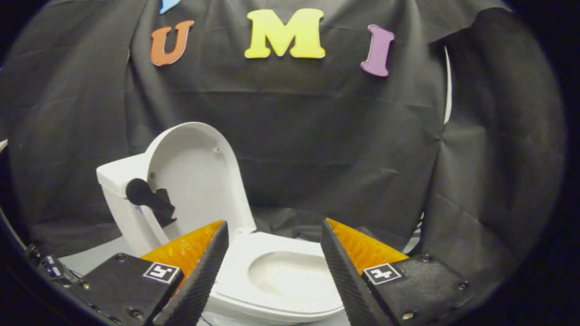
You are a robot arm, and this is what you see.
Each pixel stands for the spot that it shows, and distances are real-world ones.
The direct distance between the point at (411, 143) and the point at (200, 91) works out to 115.8 centimetres.
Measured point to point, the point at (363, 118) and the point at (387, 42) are 50.3 centimetres apart.
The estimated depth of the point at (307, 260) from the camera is 50.7 centimetres.
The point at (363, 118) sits 91.1 centimetres from the camera.
